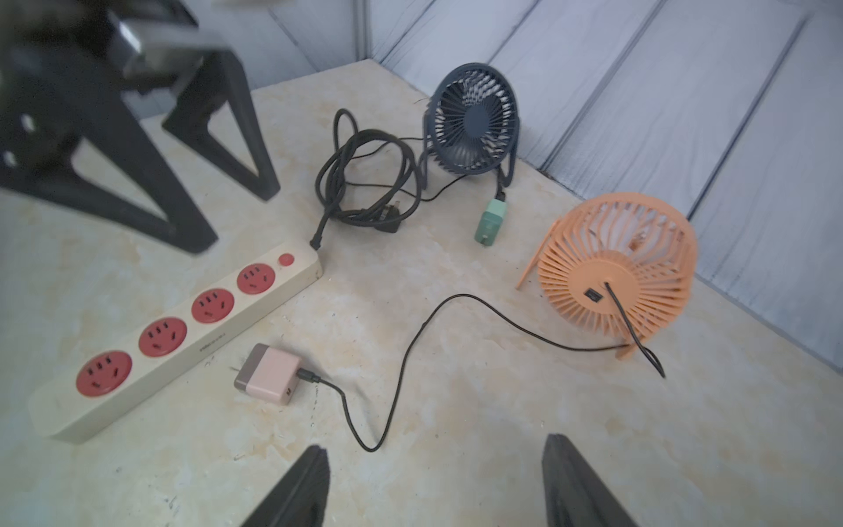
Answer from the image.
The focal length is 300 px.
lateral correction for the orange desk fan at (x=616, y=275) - Right.
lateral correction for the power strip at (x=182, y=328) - Left.
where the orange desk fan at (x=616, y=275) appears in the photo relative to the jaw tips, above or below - Above.
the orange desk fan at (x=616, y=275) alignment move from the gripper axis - Right 17.1 centimeters; down 2.5 centimeters.
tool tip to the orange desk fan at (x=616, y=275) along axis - 17.8 centimeters.
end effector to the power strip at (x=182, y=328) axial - 16.1 centimeters.
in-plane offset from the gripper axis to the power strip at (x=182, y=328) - Left 22.2 centimeters; down 6.9 centimeters.
